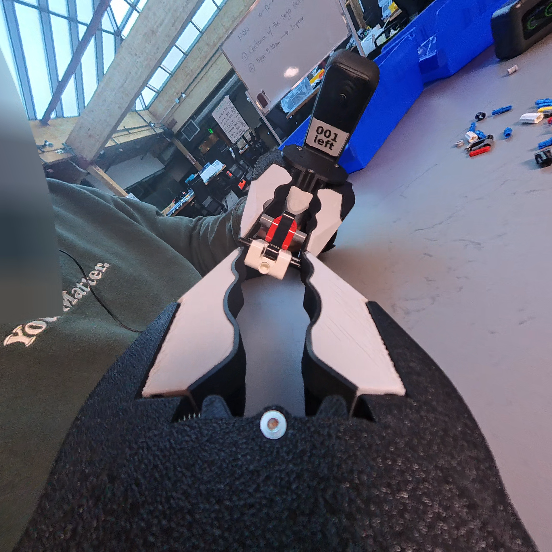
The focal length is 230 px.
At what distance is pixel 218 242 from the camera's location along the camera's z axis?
0.419 metres

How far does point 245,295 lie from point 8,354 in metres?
0.248

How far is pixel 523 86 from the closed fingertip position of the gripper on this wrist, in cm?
36.8

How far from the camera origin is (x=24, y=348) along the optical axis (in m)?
0.178

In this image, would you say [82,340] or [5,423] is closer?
[5,423]

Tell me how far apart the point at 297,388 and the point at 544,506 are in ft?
0.428

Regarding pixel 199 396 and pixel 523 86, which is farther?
pixel 523 86

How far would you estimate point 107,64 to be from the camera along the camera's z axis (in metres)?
4.891

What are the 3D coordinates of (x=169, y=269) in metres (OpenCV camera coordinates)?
(-0.153, -0.009, 0.333)

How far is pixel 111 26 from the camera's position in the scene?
4.605 metres

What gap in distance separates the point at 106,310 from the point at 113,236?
5.08 inches

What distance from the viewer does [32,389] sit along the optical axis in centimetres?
17.0

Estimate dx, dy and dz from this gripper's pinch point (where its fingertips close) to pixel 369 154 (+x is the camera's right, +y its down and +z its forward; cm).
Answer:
(16.3, -19.7, 25.0)

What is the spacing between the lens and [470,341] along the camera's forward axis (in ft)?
0.438

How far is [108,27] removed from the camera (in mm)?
4615

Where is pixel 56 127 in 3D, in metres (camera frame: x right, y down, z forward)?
(-4.478, -3.024, 4.725)

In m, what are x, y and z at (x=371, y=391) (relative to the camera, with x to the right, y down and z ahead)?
(0.026, 0.031, 0.063)

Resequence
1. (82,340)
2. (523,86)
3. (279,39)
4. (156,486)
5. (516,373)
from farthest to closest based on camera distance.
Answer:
(279,39) → (523,86) → (82,340) → (516,373) → (156,486)

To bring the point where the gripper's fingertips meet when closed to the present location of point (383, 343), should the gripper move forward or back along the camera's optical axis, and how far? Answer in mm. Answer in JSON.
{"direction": "back", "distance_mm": 77}

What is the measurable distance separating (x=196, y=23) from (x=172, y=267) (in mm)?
7260

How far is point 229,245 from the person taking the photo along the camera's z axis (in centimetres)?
39.2

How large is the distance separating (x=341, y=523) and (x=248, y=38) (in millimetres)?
2712

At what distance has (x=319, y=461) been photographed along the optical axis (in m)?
0.046

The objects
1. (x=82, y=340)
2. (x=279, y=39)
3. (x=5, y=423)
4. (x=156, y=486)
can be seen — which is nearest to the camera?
(x=156, y=486)

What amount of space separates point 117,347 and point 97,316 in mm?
41

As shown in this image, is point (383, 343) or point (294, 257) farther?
point (294, 257)

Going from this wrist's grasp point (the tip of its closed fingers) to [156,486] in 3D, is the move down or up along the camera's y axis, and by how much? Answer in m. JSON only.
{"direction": "down", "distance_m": 0.053}
